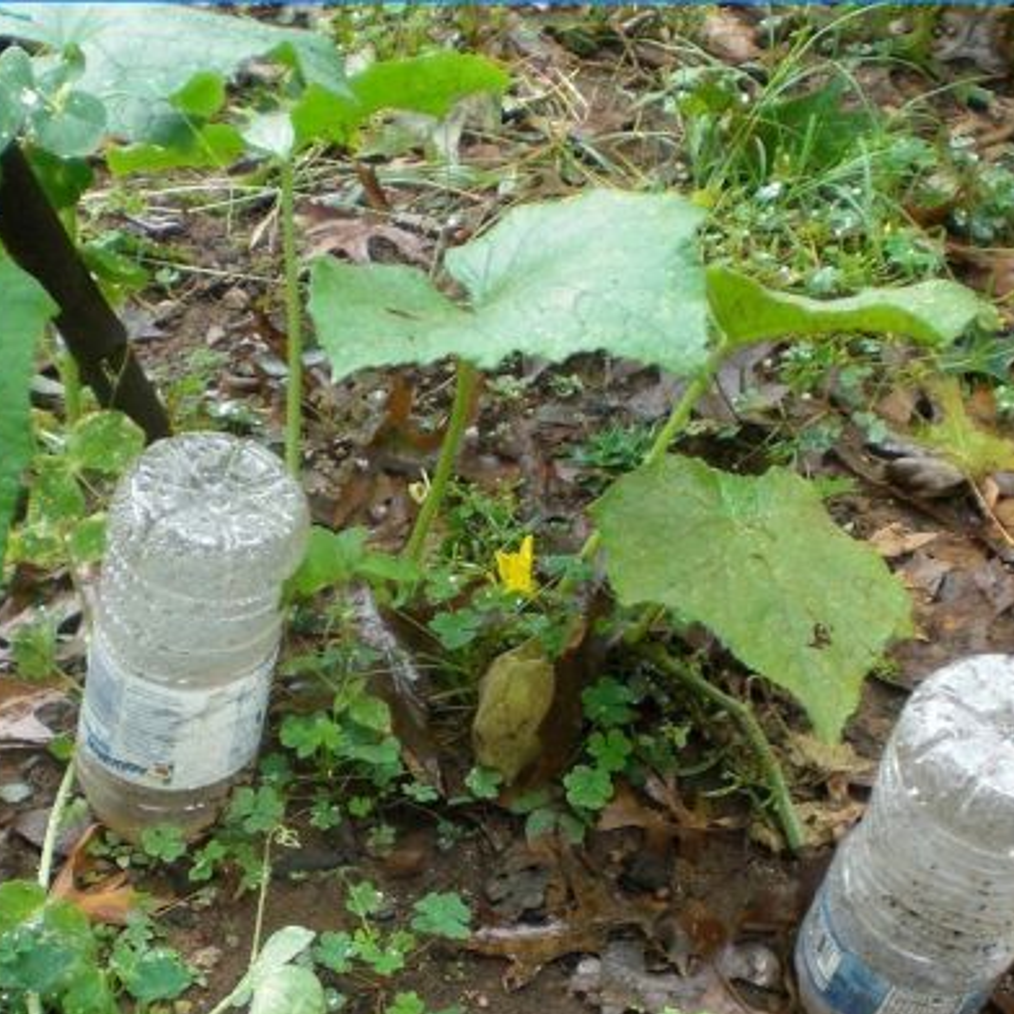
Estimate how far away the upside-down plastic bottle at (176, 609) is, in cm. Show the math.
Opposite edges: (224, 434), (140, 832)
True span ≈ 13.9 cm
Span in pixels = √((224 − 140)² + (832 − 434)²) = 407 px
Focal length ≈ 1720 px
Distance = focal length × true span / span in pixels = 1720 × 13.9 / 407 = 58.7 cm
